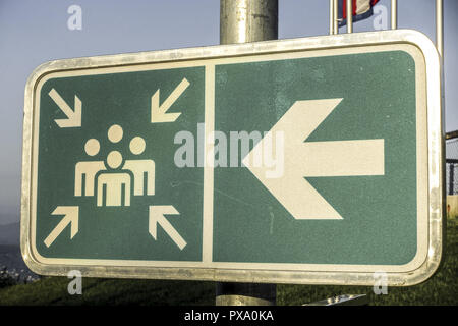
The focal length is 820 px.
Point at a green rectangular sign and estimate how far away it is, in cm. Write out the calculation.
Pixel: (238, 162)
Opposite edges: (24, 171), (440, 153)
Apparent size = sqrt((440 - 24)^2 + (171 - 153)^2) = 416 px
Actual size ≈ 57.0 cm
Distance = focal length * actual size / apparent size = 820 * 57.0 / 416 = 112.4 cm
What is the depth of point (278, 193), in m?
1.10
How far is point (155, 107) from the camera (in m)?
1.18
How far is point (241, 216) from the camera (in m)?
1.11
